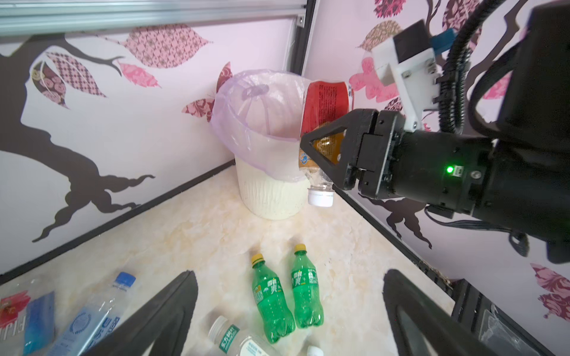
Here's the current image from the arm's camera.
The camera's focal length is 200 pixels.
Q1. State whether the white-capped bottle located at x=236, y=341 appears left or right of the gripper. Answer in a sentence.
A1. To bring the tool in line with the white-capped bottle located at x=236, y=341, nudge it left.

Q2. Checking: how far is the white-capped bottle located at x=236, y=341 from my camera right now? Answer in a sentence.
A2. In camera coordinates, the white-capped bottle located at x=236, y=341 has a depth of 14.4 inches.

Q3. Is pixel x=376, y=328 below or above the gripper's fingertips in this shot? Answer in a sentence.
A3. In the shot, pixel x=376, y=328 is below the gripper's fingertips.

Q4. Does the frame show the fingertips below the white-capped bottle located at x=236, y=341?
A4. No.

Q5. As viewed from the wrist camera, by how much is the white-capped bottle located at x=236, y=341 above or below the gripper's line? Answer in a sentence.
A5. Measured in the wrist cam image, the white-capped bottle located at x=236, y=341's vertical distance from the end effector's aim line is 13.4 inches down.

